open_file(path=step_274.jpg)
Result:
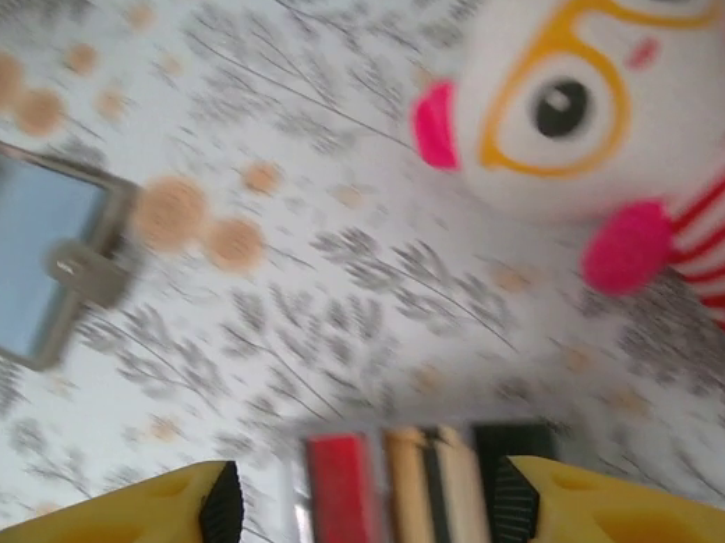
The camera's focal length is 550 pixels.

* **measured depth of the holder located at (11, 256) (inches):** 11.2
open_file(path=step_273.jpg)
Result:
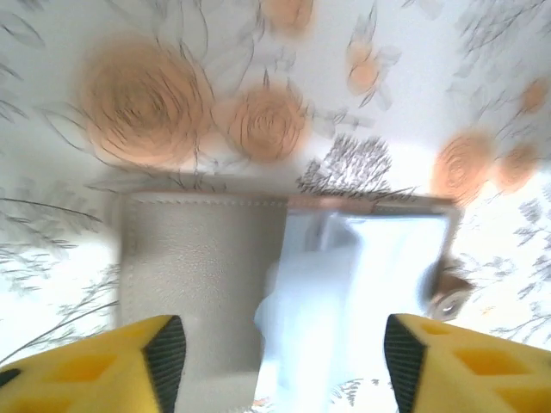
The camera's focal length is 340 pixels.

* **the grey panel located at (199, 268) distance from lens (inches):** 5.2
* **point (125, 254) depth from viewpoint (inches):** 4.7
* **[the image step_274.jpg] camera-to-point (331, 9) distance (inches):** 12.1
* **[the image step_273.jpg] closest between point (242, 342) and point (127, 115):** point (127, 115)
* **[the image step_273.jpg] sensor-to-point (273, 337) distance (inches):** 5.9
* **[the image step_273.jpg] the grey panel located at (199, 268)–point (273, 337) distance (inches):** 1.9
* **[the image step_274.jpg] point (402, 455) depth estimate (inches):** 8.2
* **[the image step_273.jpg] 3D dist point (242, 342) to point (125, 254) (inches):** 2.6
